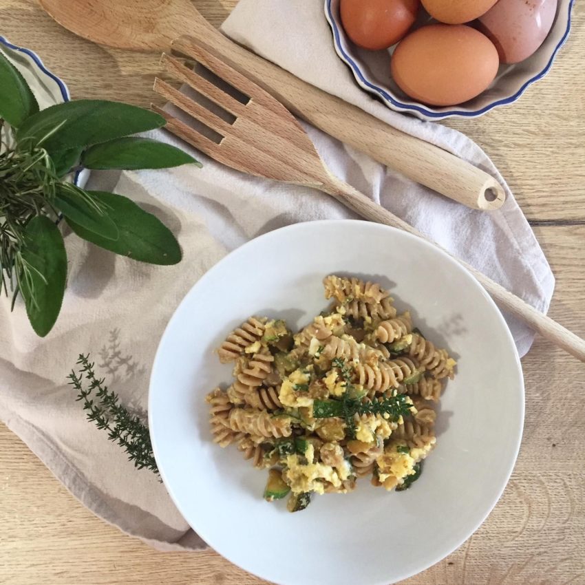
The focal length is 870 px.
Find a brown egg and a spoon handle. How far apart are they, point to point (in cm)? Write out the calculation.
Brown egg: pixel (444, 64), depth ≈ 46.7 cm
Spoon handle: pixel (356, 124), depth ≈ 50.4 cm
Difference in the image plane ≈ 5.1 cm
Depth difference = 50.4 - 46.7 = 3.7 cm
Straight-line distance = sqrt(difference in the image plane^2 + depth difference^2) = sqrt(5.1^2 + 3.7^2) = 6.3 cm
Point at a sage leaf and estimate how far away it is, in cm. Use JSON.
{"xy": [85, 123], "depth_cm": 45.2}
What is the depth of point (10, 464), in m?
0.53
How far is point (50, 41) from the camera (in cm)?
50.7
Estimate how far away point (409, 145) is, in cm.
50.1
